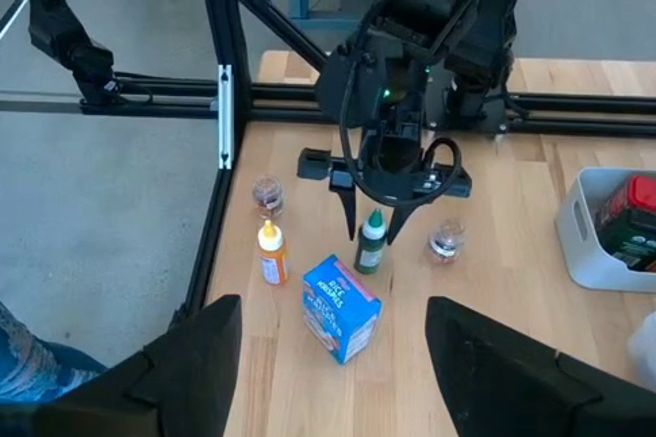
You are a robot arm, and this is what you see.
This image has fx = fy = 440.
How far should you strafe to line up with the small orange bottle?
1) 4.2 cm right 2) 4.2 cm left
2) 4.2 cm left
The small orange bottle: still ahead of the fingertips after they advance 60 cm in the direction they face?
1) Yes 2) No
2) No
